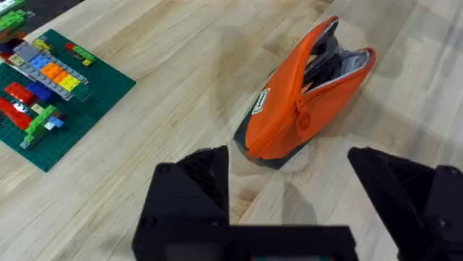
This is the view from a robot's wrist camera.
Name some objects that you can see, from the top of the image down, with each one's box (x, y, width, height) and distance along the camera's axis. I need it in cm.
orange zipper pouch: [234, 17, 141, 151]; 29.0 cm
green lego baseplate: [0, 30, 136, 142]; 37.0 cm
colorful lego brick: [33, 38, 18, 13]; 36.0 cm
colorful lego brick: [14, 41, 25, 21]; 28.9 cm
colorful lego brick: [29, 54, 21, 16]; 29.1 cm
colorful lego brick: [9, 54, 16, 13]; 29.1 cm
colorful lego brick: [20, 62, 52, 39]; 29.1 cm
colorful lego brick: [40, 62, 23, 17]; 29.0 cm
colorful lego brick: [52, 70, 18, 17]; 29.2 cm
colorful lego brick: [59, 75, 21, 16]; 29.1 cm
colorful lego brick: [26, 82, 26, 20]; 32.8 cm
colorful lego brick: [4, 83, 31, 22]; 32.3 cm
colorful lego brick: [0, 98, 32, 32]; 31.8 cm
colorful lego brick: [31, 104, 13, 11]; 31.2 cm
colorful lego brick: [25, 105, 31, 30]; 30.2 cm
colorful lego brick: [48, 116, 16, 12]; 31.3 cm

